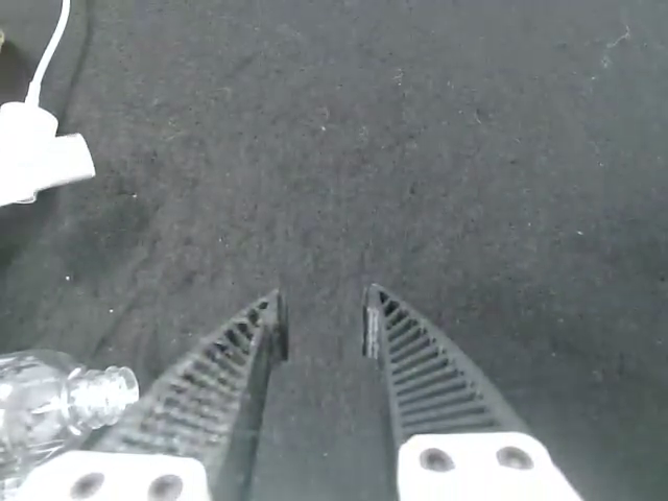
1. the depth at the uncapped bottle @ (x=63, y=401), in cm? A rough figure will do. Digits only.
17
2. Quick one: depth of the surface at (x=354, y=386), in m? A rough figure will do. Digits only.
0.18
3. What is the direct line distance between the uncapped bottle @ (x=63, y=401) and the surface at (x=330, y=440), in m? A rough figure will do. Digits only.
0.10
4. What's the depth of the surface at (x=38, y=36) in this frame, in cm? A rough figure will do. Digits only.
26
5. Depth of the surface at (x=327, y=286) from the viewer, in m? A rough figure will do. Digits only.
0.20
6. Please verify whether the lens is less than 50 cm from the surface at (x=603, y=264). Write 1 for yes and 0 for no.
1
